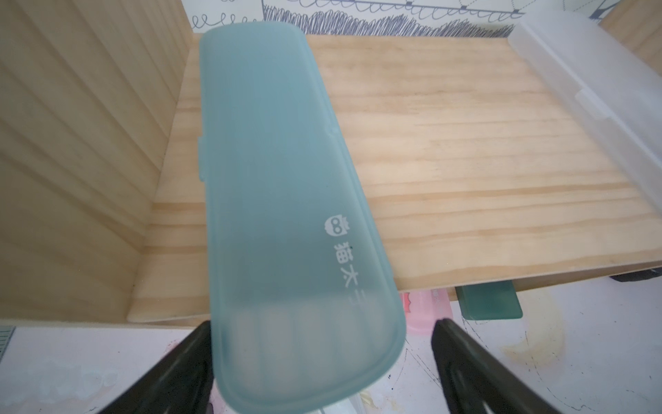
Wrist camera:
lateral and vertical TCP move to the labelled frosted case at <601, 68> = right by 212 millimetres, then up by 93 millimetres
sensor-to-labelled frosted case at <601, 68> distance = 178 millimetres
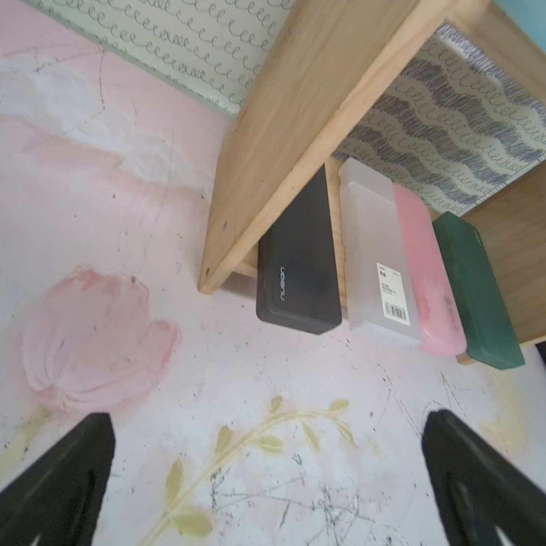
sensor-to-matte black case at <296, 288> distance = 265 millimetres
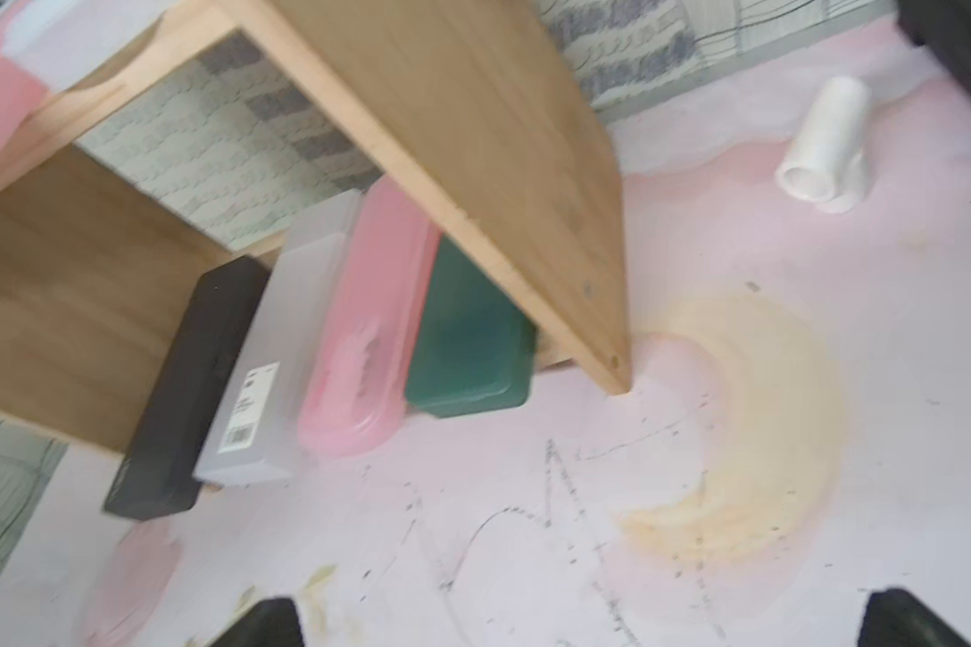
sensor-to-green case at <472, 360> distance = 324 millimetres
